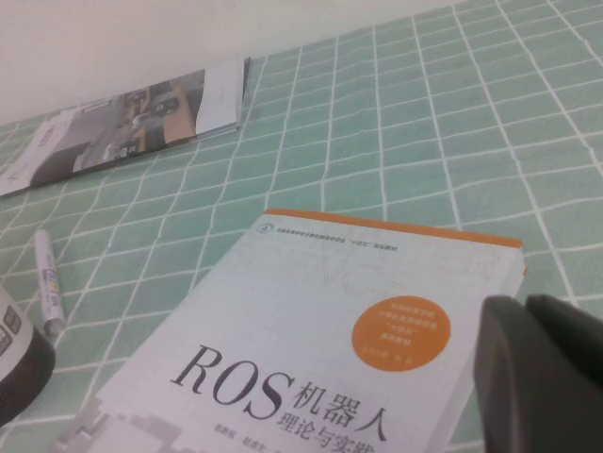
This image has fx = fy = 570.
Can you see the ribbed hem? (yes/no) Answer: No.
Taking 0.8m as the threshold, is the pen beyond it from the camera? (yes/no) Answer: No.
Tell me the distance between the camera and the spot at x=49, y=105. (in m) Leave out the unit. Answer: 0.811
